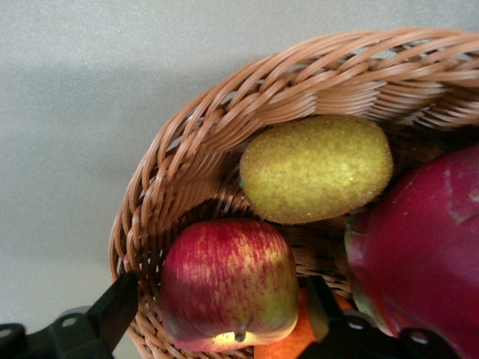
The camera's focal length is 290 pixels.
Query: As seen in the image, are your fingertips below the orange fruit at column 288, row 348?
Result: no
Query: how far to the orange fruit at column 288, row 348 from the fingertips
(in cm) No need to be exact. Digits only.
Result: 4
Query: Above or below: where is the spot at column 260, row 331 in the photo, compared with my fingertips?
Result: below
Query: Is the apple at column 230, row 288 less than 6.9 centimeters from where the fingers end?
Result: yes
